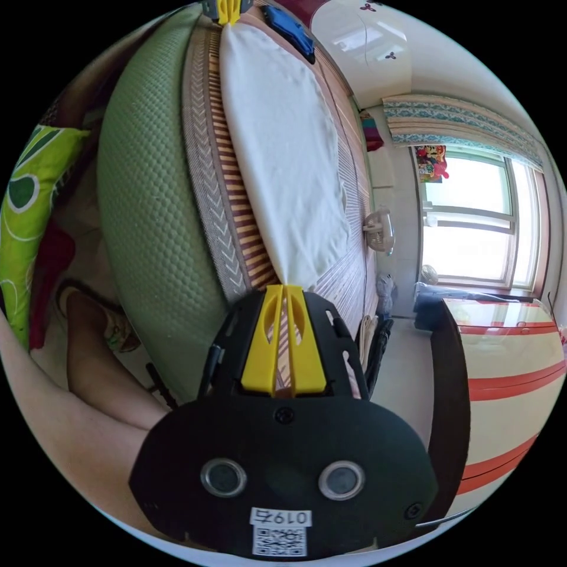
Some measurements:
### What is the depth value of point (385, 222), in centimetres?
It's about 109.7cm away.

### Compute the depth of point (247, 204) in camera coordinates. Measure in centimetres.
I'd say 21.2cm.

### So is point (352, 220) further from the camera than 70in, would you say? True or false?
False

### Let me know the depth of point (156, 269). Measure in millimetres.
It's 154mm away.

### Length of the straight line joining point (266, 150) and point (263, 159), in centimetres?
The distance is about 2.8cm.

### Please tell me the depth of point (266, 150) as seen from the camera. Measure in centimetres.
It's roughly 22.4cm from the lens.

